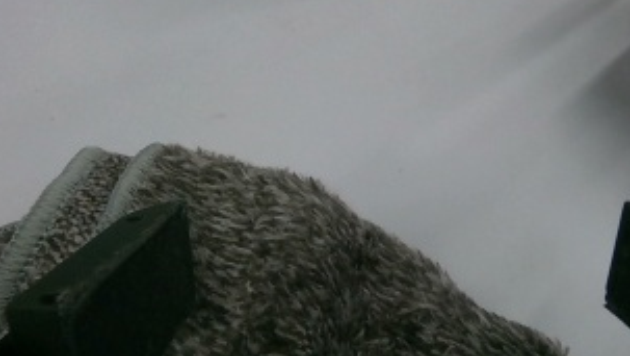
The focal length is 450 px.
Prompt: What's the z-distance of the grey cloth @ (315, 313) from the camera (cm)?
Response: About 11.0 cm from the camera.

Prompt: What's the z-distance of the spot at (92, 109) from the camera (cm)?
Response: About 20.9 cm from the camera.

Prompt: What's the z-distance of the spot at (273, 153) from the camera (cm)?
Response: About 18.7 cm from the camera.

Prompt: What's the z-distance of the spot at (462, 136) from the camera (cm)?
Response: About 18.5 cm from the camera.

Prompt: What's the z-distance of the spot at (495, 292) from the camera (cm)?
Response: About 14.5 cm from the camera.

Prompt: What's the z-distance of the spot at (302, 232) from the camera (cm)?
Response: About 11.9 cm from the camera.

